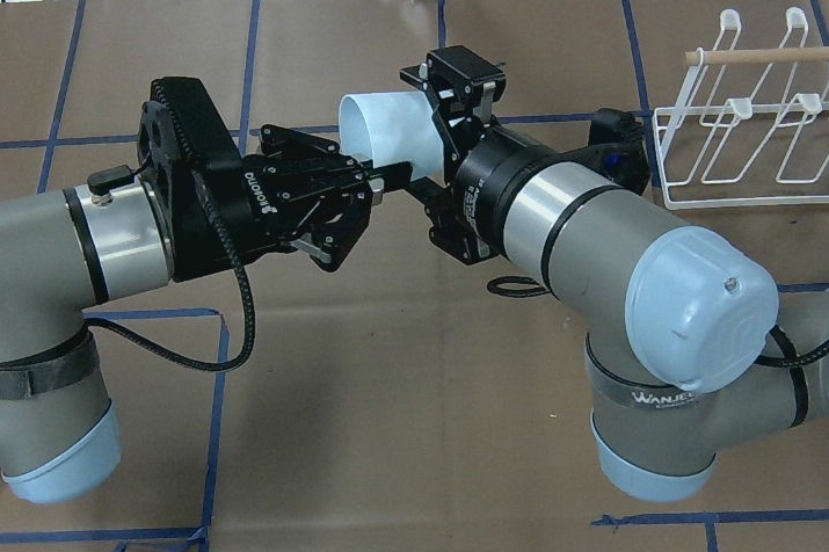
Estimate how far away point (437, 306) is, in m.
0.886
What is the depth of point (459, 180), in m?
0.528
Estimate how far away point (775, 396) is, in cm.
48.0
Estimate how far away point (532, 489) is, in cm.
79.7
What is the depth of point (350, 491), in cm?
80.3
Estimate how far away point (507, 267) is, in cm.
89.9
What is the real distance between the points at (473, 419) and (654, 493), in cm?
33.4
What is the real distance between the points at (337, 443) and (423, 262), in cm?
22.4
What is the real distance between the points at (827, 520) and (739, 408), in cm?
37.5
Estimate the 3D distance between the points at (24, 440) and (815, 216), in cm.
81.3
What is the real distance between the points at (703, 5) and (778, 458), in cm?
58.9
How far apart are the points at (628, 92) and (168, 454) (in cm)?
67.6
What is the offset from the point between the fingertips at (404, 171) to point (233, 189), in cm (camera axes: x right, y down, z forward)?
-10.6, 2.7, -8.7
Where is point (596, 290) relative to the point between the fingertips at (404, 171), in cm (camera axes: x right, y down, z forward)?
10.8, 9.4, -16.9
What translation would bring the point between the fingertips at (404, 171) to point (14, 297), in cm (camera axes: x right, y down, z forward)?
-22.1, 9.7, -13.6
